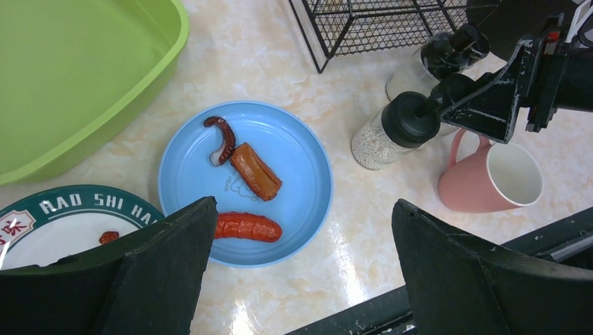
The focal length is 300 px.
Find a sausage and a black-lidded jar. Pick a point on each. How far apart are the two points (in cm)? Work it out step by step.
Sausage: at (247, 226), depth ≈ 32.9 cm
Black-lidded jar: at (398, 130), depth ≈ 32.8 cm
Gap across the image ≈ 19.4 cm
Depth gap = 32.9 - 32.8 = 0.1 cm
Total distance = sqrt(gap across the image^2 + depth gap^2) = sqrt(19.4^2 + 0.1^2) = 19.4 cm
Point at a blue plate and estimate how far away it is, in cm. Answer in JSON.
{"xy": [282, 139], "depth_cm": 39.4}
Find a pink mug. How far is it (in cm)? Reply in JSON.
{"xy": [493, 183], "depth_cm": 34.1}
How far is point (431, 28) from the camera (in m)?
0.543
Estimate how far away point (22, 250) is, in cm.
28.8
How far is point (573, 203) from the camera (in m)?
0.505
